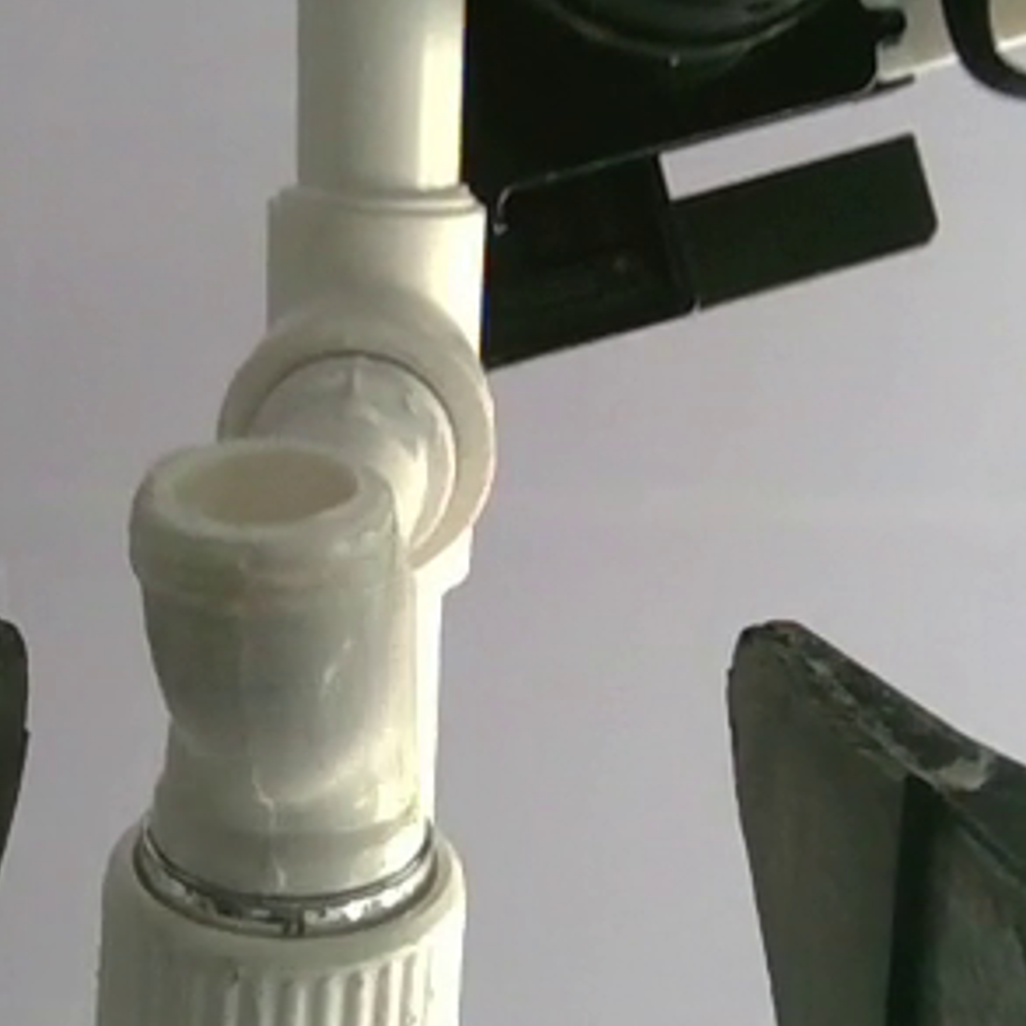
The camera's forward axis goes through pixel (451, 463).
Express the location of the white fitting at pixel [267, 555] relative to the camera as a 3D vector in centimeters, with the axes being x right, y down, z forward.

(-1.6, 0.8, 13.2)

